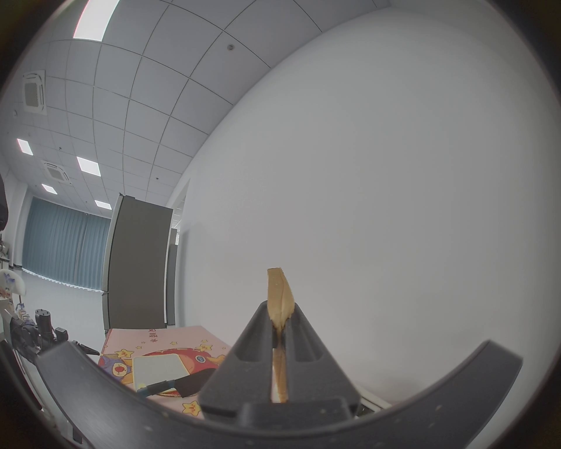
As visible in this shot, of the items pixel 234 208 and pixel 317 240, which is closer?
pixel 317 240

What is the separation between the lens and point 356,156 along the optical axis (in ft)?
1.311

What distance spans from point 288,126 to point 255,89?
1049 mm

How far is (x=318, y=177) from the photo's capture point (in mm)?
480

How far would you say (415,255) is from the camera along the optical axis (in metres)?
0.261

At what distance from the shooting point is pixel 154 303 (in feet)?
3.010

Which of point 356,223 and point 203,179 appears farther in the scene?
point 203,179

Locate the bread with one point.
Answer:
(279, 303)

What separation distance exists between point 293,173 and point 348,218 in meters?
0.283

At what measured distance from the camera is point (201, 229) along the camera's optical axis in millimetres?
1106

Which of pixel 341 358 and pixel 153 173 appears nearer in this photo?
pixel 341 358

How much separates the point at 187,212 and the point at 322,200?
1.638 metres

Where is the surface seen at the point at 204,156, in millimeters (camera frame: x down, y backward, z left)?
(-830, -1643, 919)

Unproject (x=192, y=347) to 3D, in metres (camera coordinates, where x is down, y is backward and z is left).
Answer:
(0.590, -0.540, 0.420)

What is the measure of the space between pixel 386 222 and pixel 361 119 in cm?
35.2

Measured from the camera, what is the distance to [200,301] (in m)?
0.900

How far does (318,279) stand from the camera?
41.0 cm

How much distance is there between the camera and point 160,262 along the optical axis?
104.9 centimetres
